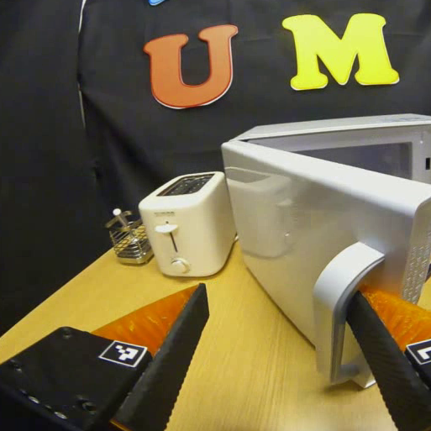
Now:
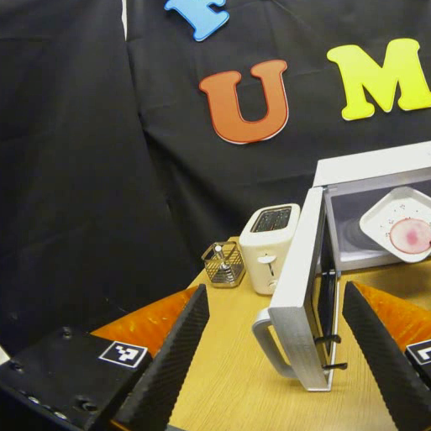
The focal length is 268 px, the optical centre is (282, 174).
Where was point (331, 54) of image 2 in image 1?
[287, 22]
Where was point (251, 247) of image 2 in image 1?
[150, 212]
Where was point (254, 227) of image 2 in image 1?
[164, 192]
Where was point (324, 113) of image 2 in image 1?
[271, 80]
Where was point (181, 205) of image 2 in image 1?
[110, 175]
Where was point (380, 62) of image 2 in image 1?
[339, 34]
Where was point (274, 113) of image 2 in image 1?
[216, 77]
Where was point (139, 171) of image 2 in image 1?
[71, 135]
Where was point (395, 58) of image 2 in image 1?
[356, 31]
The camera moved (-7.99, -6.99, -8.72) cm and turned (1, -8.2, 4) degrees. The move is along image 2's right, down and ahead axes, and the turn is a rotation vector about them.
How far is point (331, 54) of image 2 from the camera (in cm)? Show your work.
Same point in image 1: (287, 22)
Lens distortion: too large to triangulate
Depth ≈ 77.3 cm
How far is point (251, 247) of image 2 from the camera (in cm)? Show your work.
Same point in image 1: (150, 212)
Lens distortion: too large to triangulate
Depth ≈ 47.8 cm
